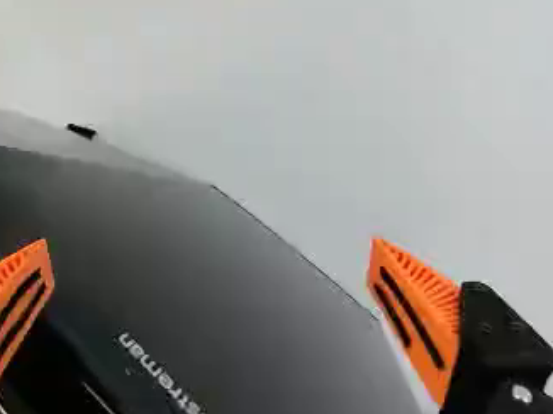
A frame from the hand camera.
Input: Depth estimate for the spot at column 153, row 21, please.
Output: Roughly 99.6 cm
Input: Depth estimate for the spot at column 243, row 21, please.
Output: Roughly 96.4 cm
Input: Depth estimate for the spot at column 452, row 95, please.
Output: Roughly 91.0 cm
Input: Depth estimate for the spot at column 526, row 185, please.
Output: Roughly 89.2 cm
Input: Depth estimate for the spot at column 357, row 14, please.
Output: Roughly 93.4 cm
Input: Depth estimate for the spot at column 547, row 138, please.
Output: Roughly 89.1 cm
